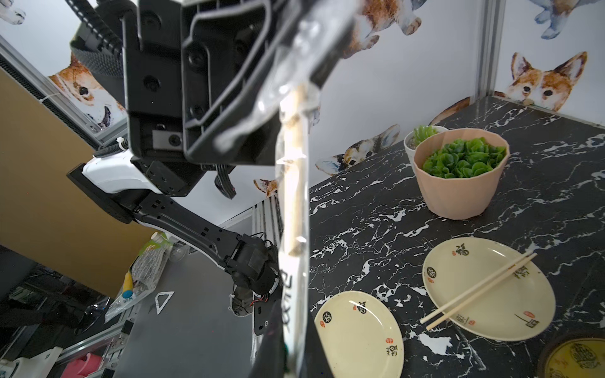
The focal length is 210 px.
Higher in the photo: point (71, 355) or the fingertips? In the photo, the fingertips appear higher than point (71, 355).
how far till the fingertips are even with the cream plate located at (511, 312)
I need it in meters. It's 0.134 m.
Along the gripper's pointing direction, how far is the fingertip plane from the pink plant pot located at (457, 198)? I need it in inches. Something like 10.4 in.
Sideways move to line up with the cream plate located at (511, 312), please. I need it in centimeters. 30.4 cm right, roughly.
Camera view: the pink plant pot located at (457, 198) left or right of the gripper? I'd say right.
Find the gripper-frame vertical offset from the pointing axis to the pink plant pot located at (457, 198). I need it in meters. Shift 0.087 m down.
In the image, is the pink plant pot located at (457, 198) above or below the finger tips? In the image, the pink plant pot located at (457, 198) is above the finger tips.
